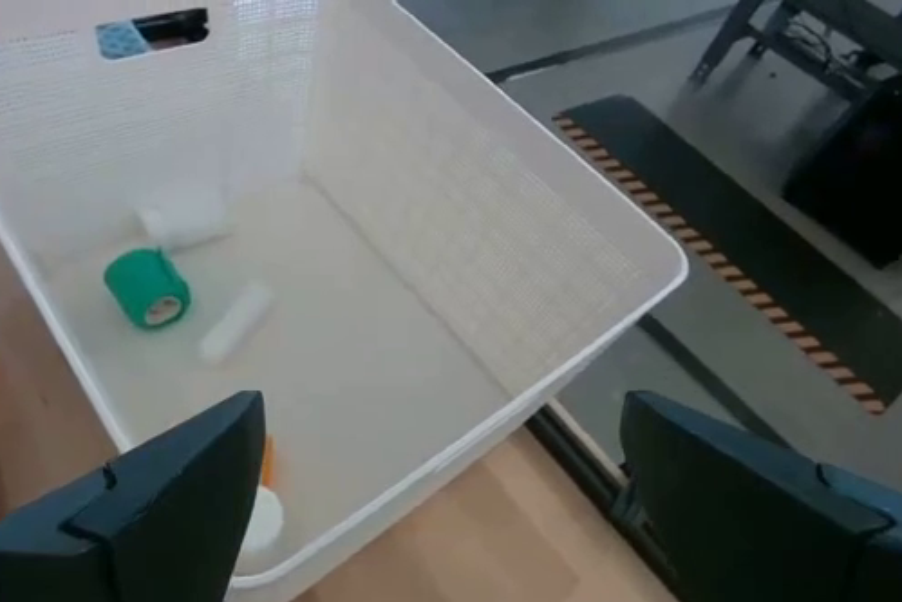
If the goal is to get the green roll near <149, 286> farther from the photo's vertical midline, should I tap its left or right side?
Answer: Right
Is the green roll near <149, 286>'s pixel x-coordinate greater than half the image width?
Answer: No
